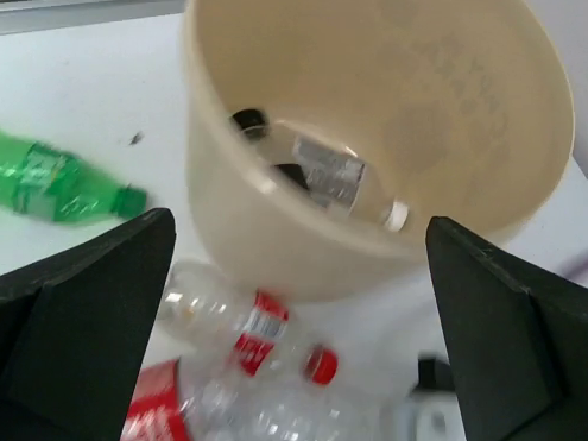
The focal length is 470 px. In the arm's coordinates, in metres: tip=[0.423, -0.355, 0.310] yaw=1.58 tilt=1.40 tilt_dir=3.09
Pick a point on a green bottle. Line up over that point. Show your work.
Green bottle: pixel (32, 175)
Spot straight below the gripper: (208, 343)
Offset right in the picture ≈ -0.148 m
Offset up in the picture ≈ 0.109 m
Picture right, in the arm's axes = (cos(yaw), sin(yaw)) = (cos(1.58), sin(1.58)) = (-0.009, 1.000)
Picture up, in the arm's axes = (-sin(yaw), cos(yaw)) = (-1.000, -0.009)
Move = offset right · picture right + offset up · picture up = -0.148 · (-0.009, 1.000) + 0.109 · (-1.000, -0.009) = (-0.108, -0.149) m
New position = tip + move = (0.423, -0.355) + (-0.108, -0.149) = (0.315, -0.504) m
Distance to move = √((-0.108)² + (-0.149)²) = 0.184 m
Lined up before the move (within 0.02 m)? 0.184 ≥ 0.02, so no
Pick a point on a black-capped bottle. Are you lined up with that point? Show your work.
Black-capped bottle: pixel (250, 123)
Spot straight below the gripper: (208, 343)
Offset right in the picture ≈ 0.010 m
Offset up in the picture ≈ 0.178 m
Picture right, in the arm's axes = (cos(yaw), sin(yaw)) = (cos(1.58), sin(1.58)) = (-0.009, 1.000)
Picture up, in the arm's axes = (-sin(yaw), cos(yaw)) = (-1.000, -0.009)
Move = offset right · picture right + offset up · picture up = 0.010 · (-0.009, 1.000) + 0.178 · (-1.000, -0.009) = (-0.178, 0.008) m
New position = tip + move = (0.423, -0.355) + (-0.178, 0.008) = (0.245, -0.347) m
Distance to move = √((-0.178)² + 0.008²) = 0.178 m
Lined up (within 0.02 m)? 0.178 ≥ 0.02, so no
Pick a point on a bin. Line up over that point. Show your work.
Bin: pixel (448, 49)
Spot straight below the gripper: (208, 343)
Offset right in the picture ≈ 0.148 m
Offset up in the picture ≈ 0.213 m
Picture right, in the arm's axes = (cos(yaw), sin(yaw)) = (cos(1.58), sin(1.58)) = (-0.009, 1.000)
Picture up, in the arm's axes = (-sin(yaw), cos(yaw)) = (-1.000, -0.009)
Move = offset right · picture right + offset up · picture up = 0.148 · (-0.009, 1.000) + 0.213 · (-1.000, -0.009) = (-0.214, 0.146) m
New position = tip + move = (0.423, -0.355) + (-0.214, 0.146) = (0.209, -0.209) m
Distance to move = √((-0.214)² + 0.146²) = 0.259 m
Lined up before the move (within 0.02 m)? 0.259 ≥ 0.02, so no
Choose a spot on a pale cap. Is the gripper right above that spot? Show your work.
Pale cap: pixel (396, 216)
Spot straight below the gripper: (208, 343)
Offset right in the picture ≈ 0.158 m
Offset up in the picture ≈ 0.121 m
Picture right, in the arm's axes = (cos(yaw), sin(yaw)) = (cos(1.58), sin(1.58)) = (-0.009, 1.000)
Picture up, in the arm's axes = (-sin(yaw), cos(yaw)) = (-1.000, -0.009)
Move = offset right · picture right + offset up · picture up = 0.158 · (-0.009, 1.000) + 0.121 · (-1.000, -0.009) = (-0.122, 0.157) m
New position = tip + move = (0.423, -0.355) + (-0.122, 0.157) = (0.301, -0.198) m
Distance to move = √((-0.122)² + 0.157²) = 0.199 m
Lined up (within 0.02 m)? 0.199 ≥ 0.02, so no
